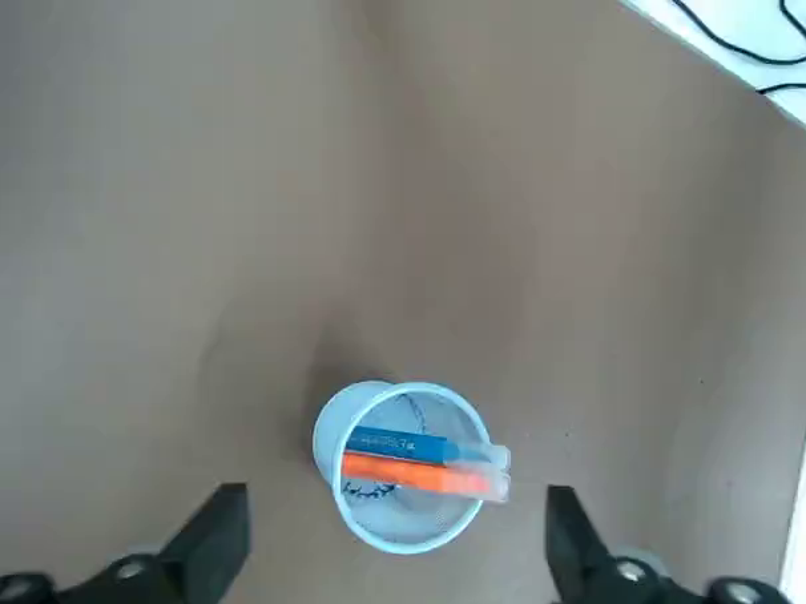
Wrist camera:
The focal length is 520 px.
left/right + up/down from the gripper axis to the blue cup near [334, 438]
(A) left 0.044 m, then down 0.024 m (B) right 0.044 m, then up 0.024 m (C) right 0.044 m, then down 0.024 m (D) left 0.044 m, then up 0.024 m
(A)
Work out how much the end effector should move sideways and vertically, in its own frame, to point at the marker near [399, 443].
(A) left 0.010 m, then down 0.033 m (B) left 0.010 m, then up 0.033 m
(A)
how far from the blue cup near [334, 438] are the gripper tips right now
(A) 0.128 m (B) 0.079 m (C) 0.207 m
(A)
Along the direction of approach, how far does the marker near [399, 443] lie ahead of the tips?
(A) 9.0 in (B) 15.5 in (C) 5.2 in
(C)
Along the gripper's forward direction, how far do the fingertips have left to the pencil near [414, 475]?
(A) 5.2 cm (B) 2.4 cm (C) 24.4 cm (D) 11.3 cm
(D)
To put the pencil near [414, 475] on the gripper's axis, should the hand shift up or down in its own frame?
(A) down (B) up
(A)
